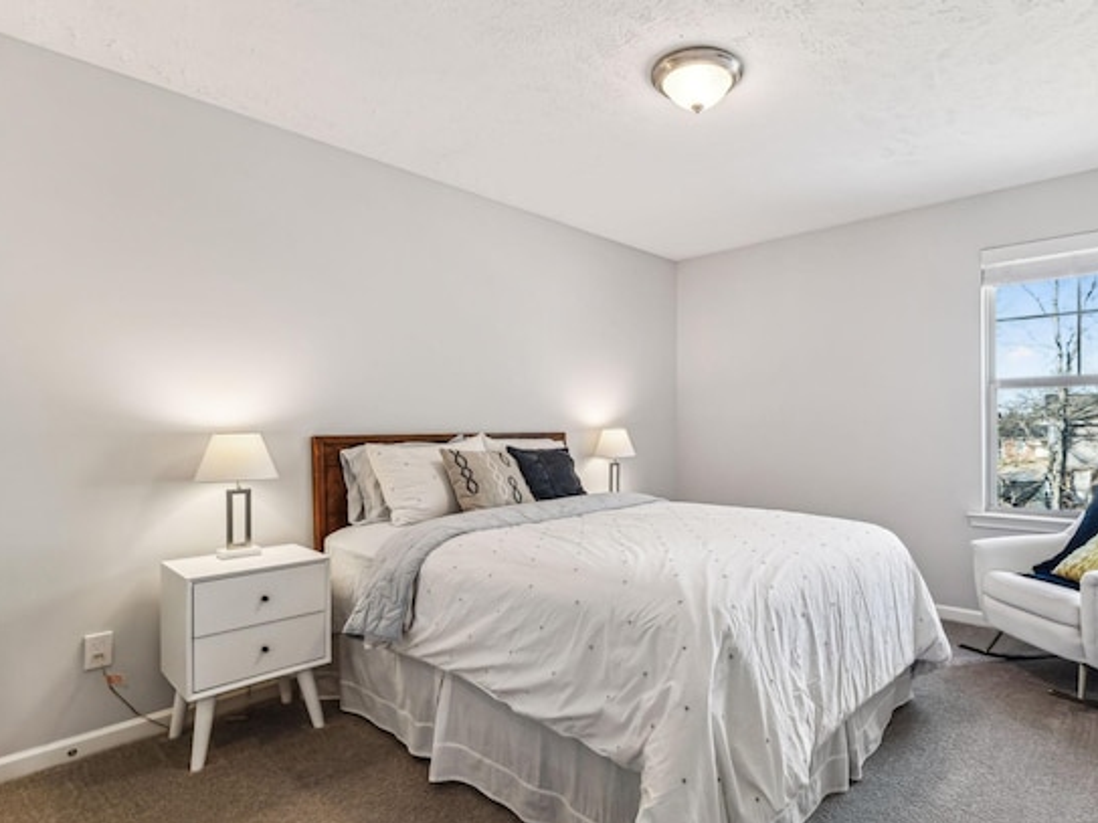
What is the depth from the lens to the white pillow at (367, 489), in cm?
299.8
